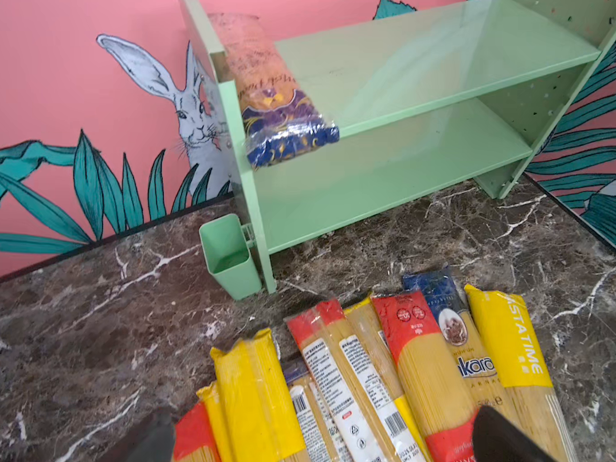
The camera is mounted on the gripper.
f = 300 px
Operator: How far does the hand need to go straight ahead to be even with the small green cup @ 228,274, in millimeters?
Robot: 311 mm
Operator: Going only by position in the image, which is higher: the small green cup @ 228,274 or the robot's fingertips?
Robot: the small green cup @ 228,274
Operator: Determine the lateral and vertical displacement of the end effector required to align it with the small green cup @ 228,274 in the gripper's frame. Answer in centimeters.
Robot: 12.6 cm left / 13.6 cm down
